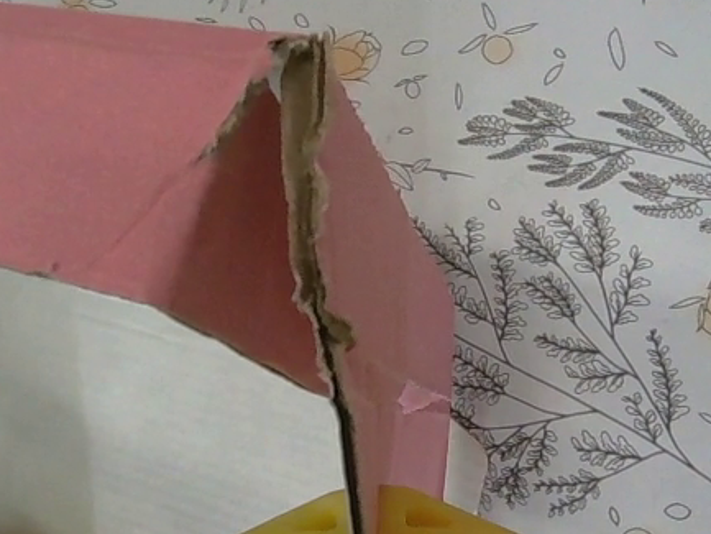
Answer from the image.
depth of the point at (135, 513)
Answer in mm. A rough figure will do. around 202 mm
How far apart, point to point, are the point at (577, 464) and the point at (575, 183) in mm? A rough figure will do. around 80 mm
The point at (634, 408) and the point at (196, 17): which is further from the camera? the point at (196, 17)
